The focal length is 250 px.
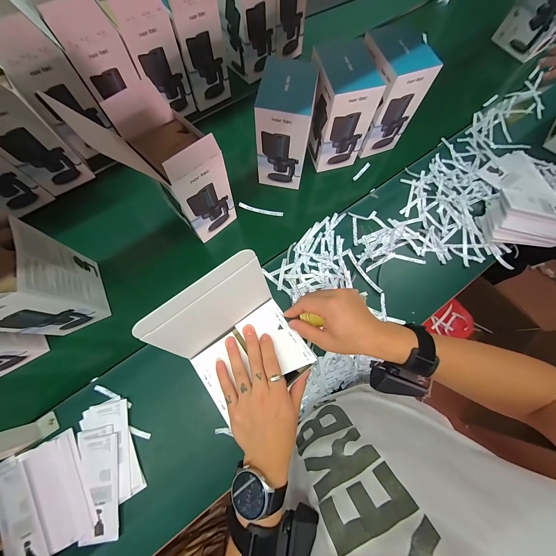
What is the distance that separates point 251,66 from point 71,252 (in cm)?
72.9

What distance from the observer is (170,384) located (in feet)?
1.878

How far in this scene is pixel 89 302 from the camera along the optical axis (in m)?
0.536

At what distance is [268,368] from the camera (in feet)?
1.071

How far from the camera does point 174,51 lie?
60.7cm

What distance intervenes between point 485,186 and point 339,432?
0.790m

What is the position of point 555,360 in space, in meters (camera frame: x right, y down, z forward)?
(1.276, 0.377, 1.143)

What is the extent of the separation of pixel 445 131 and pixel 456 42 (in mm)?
415

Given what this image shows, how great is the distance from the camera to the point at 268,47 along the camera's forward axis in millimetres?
742

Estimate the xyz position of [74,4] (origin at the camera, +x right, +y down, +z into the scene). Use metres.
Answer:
(-0.376, -0.504, 0.458)

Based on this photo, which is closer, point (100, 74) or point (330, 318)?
point (330, 318)

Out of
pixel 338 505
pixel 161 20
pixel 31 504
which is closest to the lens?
pixel 338 505

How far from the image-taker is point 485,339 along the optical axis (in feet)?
4.464

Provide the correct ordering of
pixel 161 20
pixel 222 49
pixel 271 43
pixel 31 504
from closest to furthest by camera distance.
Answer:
pixel 31 504, pixel 161 20, pixel 222 49, pixel 271 43

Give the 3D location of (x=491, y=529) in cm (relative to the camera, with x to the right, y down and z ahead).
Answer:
(15.6, 18.3, 18.1)

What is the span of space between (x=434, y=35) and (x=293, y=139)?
937 millimetres

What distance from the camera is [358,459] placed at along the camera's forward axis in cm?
29.7

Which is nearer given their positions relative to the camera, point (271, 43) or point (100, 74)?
point (100, 74)

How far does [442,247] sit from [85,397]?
3.044ft

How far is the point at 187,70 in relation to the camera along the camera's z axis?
652 mm

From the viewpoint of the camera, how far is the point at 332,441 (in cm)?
34.6

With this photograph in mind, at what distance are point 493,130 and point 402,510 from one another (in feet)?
3.382

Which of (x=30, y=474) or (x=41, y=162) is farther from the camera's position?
(x=41, y=162)
